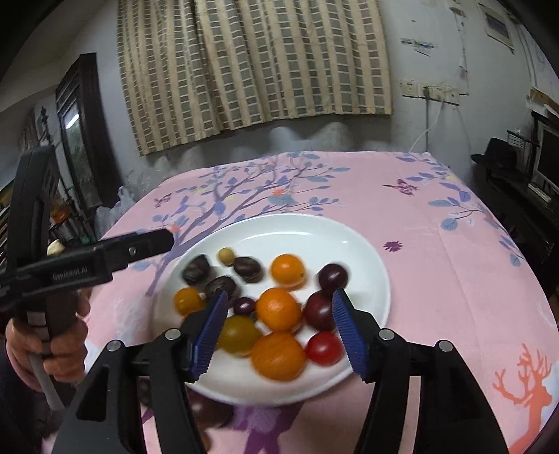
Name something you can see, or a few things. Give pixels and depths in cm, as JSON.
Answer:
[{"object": "small yellow fruit", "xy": [226, 255], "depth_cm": 27.6}, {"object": "small red tomato", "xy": [322, 348], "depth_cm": 14.9}, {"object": "greenish fruit", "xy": [239, 335], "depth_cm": 16.5}, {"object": "dark cherry", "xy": [333, 275], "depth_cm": 16.5}]

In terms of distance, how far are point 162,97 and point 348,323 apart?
132.6cm

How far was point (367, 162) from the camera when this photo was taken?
50.5cm

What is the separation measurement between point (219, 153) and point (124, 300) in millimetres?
1010

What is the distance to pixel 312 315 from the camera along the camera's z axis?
17.3 centimetres

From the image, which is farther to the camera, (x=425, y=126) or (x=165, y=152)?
(x=165, y=152)

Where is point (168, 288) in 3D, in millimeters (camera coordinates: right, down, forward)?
(-138, 62, 235)

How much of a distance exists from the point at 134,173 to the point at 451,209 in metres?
1.743

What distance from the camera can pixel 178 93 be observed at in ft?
2.558

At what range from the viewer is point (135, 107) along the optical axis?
35.35 inches

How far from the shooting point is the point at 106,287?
0.292 meters

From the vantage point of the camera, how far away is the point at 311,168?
0.522 metres

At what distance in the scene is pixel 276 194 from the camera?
17.17 inches

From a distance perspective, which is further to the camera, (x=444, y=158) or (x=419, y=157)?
(x=444, y=158)

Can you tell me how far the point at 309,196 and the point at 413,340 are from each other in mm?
316

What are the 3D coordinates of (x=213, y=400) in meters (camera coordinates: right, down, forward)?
(-0.053, 0.127, 0.127)

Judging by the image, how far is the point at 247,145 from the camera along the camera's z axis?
3.432 feet

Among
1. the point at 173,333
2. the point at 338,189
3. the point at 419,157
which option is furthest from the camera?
the point at 419,157
